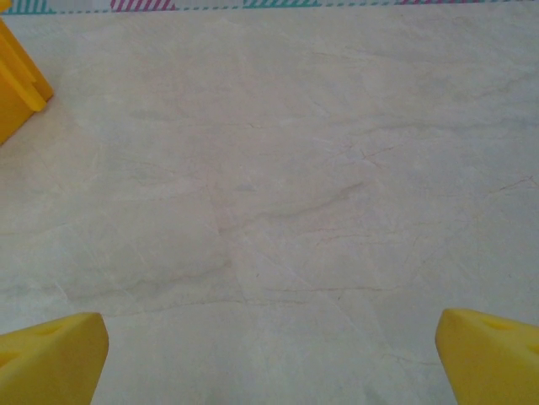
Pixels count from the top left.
The left-right offset of the yellow-orange bin at pixel (17, 84) with respect to the end effector is 7.8 inches to the left.
Along the tool axis, the yellow-orange bin at pixel (17, 84) sits beyond the tool tip by 8.0 inches.
On the wrist cam picture, the yellow-orange bin at pixel (17, 84) is away from where the fingers aim, vertically, by 1.7 inches up.
